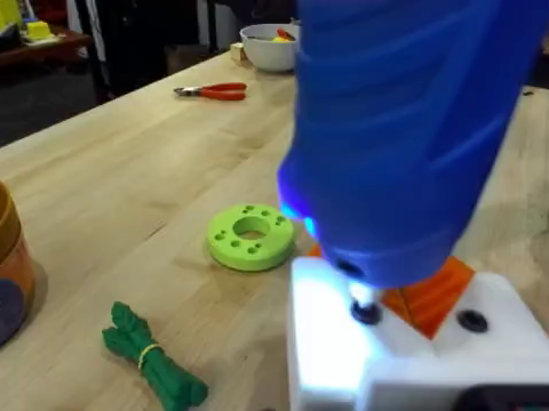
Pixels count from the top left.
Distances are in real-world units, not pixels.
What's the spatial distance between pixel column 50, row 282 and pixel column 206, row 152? 27.8 centimeters.
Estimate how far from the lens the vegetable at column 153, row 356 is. 29.5 centimeters.
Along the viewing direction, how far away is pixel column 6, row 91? 320.3 centimeters.
